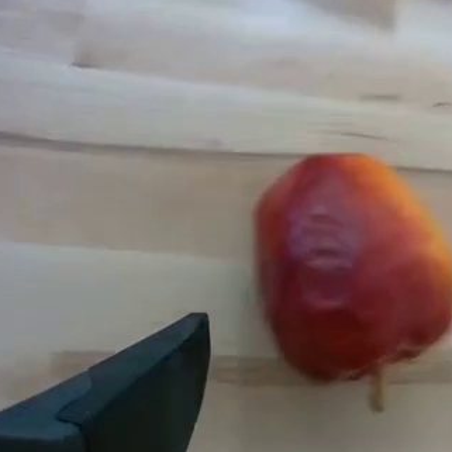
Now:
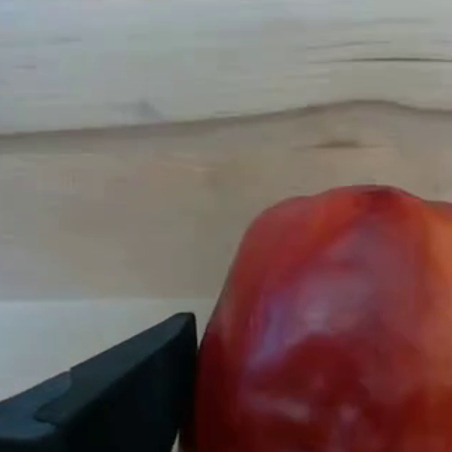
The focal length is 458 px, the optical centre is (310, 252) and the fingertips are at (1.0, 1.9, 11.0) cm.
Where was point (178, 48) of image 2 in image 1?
[240, 113]
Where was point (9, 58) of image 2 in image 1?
[141, 105]
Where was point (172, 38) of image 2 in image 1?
[238, 107]
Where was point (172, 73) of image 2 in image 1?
[235, 126]
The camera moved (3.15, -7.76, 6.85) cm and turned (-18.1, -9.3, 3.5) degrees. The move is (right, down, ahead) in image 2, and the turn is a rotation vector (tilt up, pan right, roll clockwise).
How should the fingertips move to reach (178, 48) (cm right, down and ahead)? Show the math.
Same point in image 1: (240, 113)
Lens distortion: small
Corrected for the turn = (240, 113) rotated by (18.1, 9.3, -3.5) degrees = (296, -62)
Parallax in x = 296 - 178 = 118 px
Pixels from centre = 296 - 310 = -14 px
Depth = (focal length * move right - pixels from centre * move ahead) / parallax = (458 * 3.15 - (-14) * 6.85) / 118 = (1442.7 - (-95.9)) / 118 = 1538.6 / 118 = 13.0 cm
Right of the camera = (x - centre x) * depth / focal length = (178 - 310) * 13.0 / 458 = -3.7 cm
Down from the camera = (y - centre y) * depth / focal length = (48 - 252) * 13.0 / 458 = -5.8 cm
From the fingertips = (right, down, depth) - fingertips = (-3.7, -5.8, 13.0) - (1.0, 1.9, 11.0) = (-4.7, -7.7, 2.0) cm
Between the fingers? no
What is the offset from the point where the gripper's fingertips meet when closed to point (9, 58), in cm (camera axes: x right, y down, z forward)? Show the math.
Same point in image 1: (141, 105)
Lens distortion: small
Corrected for the turn = (141, 105) rotated by (18.1, 9.3, -3.5) degrees = (187, -56)
Parallax in x = 187 - 9 = 178 px
Pixels from centre = 187 - 310 = -123 px
Depth = (focal length * move right - pixels from centre * move ahead) / parallax = (458 * 3.15 - (-123) * 6.85) / 178 = (1442.7 - (-842.55)) / 178 = 2285.25 / 178 = 12.8 cm
Right of the camera ~ -8.6 cm
Down from the camera ~ -5.5 cm
From the fingertips = (right, down, depth) - fingertips = (-8.6, -5.5, 12.8) - (1.0, 1.9, 11.0) = (-9.6, -7.4, 1.8) cm
Between the fingers? no
